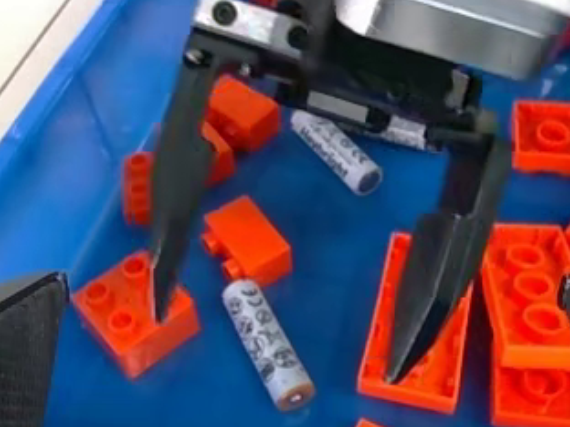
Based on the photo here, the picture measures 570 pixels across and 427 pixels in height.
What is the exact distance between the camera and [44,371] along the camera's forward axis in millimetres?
89

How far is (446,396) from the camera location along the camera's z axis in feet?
0.694

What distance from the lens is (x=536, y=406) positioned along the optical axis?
20.9 cm

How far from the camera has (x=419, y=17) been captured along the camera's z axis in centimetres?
12.4

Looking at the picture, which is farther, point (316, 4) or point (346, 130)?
point (346, 130)

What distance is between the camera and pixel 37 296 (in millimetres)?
89

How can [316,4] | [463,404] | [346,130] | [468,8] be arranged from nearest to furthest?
[468,8], [316,4], [463,404], [346,130]

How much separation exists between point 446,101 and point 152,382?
0.429 feet

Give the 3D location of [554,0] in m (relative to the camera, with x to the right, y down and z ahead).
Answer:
(0.044, -0.034, 0.119)

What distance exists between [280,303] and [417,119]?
92mm

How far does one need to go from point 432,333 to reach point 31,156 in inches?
5.37

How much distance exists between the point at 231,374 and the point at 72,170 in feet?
0.302

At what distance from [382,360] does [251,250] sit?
59 mm

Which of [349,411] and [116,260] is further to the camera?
[116,260]

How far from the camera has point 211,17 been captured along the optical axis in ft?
0.565

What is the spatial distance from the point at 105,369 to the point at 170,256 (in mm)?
63

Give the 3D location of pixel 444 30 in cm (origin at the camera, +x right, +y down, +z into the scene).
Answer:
(2.7, -3.1, 12.5)

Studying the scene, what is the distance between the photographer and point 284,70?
0.601 ft

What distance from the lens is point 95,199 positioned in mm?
270

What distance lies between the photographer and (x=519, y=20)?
0.122 meters

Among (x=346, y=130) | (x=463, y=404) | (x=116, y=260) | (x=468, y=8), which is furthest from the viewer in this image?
(x=346, y=130)

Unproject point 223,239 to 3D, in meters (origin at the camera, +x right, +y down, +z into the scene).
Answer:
(-0.021, 0.010, 0.250)
